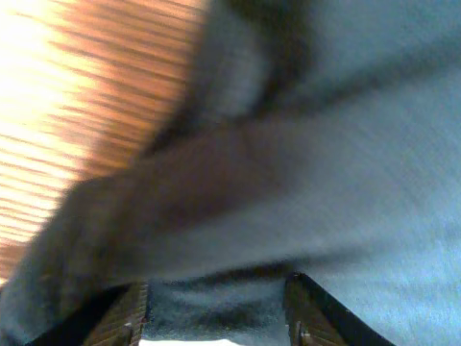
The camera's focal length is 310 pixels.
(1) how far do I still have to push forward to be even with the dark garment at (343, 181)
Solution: 1.0 cm.
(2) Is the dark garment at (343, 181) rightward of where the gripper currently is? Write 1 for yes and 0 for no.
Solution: 1
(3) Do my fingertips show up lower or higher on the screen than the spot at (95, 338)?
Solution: Higher.
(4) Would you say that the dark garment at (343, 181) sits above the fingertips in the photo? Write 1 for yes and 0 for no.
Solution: 1.
